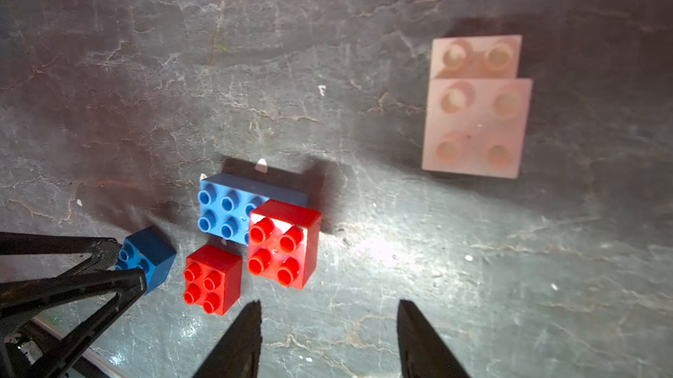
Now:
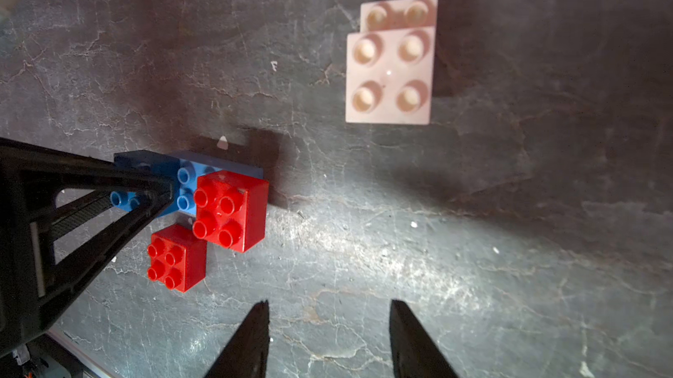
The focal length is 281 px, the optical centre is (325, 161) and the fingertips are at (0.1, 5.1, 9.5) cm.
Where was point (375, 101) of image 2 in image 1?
[460, 153]
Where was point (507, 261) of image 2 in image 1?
[566, 298]
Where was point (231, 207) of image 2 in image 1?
[291, 246]
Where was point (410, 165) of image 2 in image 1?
[469, 199]
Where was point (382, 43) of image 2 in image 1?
[473, 94]
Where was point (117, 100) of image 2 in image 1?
[142, 114]
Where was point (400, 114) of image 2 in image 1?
[488, 167]
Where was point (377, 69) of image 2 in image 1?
[465, 120]
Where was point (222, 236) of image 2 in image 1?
[281, 274]
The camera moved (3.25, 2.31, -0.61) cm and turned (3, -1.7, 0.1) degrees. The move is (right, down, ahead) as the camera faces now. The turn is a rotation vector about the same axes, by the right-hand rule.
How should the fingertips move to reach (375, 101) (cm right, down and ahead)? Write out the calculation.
Match in image 1: (460, 153)
Lens distortion: small
Corrected for the turn = (460, 153) rotated by (-3, 1.7, -0.1) degrees = (470, 167)
Shift in x = 470 − 375 = 95 px
Pixels from centre = 470 − 325 = 145 px
Depth = (focal length × move right − pixels from centre × move ahead) ÷ shift = (281 × 3.25 − 145 × (-0.61)) ÷ 95 = (913.25 − (-88.45)) ÷ 95 = 1001.7 ÷ 95 = 10.5 cm
Right of the camera = (x − centre x) × depth ÷ focal length = (375 − 325) × 10.5 ÷ 281 = 1.9 cm
Down from the camera = (y − centre y) × depth ÷ focal length = (101 − 161) × 10.5 ÷ 281 = -2.2 cm
Offset = (right, down, depth) − fingertips = (1.9, -2.2, 10.5) − (0.1, 5.1, 9.5) = (1.8, -7.3, 1.0) cm
Between the fingers? no
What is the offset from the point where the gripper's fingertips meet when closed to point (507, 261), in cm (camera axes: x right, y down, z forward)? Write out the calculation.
Match in image 1: (566, 298)
Lens distortion: small
Corrected for the turn = (566, 298) rotated by (-3, 1.7, -0.1) degrees = (588, 320)
Shift in x = 588 − 507 = 81 px
Pixels from centre = 588 − 325 = 263 px
Depth = (focal length × move right − pixels from centre × move ahead) ÷ shift = (281 × 3.25 − 263 × (-0.61)) ÷ 81 = (913.25 − (-160.43)) ÷ 81 = 1073.68 ÷ 81 = 13.3 cm
Right of the camera ≈ 8.7 cm
Down from the camera ≈ 4.4 cm
Offset = (right, down, depth) − fingertips = (8.7, 4.4, 13.3) − (0.1, 5.1, 9.5) = (8.6, -0.7, 3.8) cm
Between the fingers? no
